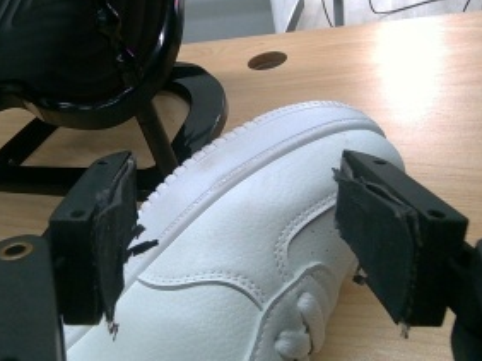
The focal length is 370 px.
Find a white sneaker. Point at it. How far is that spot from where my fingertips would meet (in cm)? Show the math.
Where the fingertips would meet: at (233, 177), depth ≈ 11.2 cm
White sneaker: at (228, 296), depth ≈ 12.6 cm
Forward = object depth − fingertip depth = 12.6 − 11.2 = 1.4 cm
Right of the fingertips ≈ -0.1 cm
Down from the fingertips ≈ 4.1 cm
Straight-line distance = √(forward² + right² + down²) = √(1.4² + (-0.1)² + 4.1²) = 4.3 cm
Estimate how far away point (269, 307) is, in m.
0.13
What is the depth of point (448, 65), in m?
0.35
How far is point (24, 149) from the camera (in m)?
0.43
